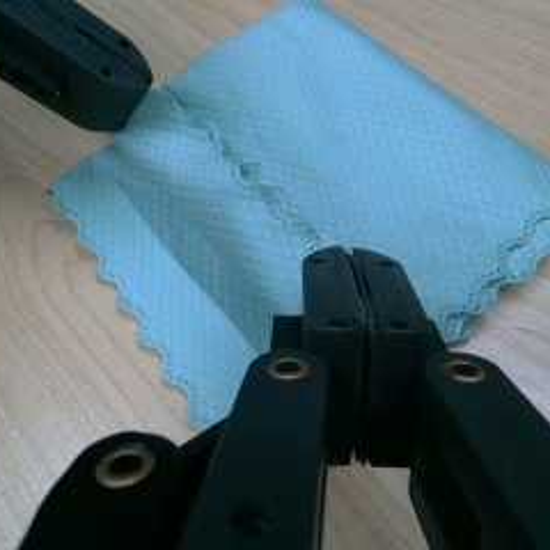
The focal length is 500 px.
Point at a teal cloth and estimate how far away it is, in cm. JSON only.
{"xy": [301, 150], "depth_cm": 14.9}
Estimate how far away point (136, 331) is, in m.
0.139
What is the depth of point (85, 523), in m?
0.049
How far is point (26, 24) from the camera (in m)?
0.121
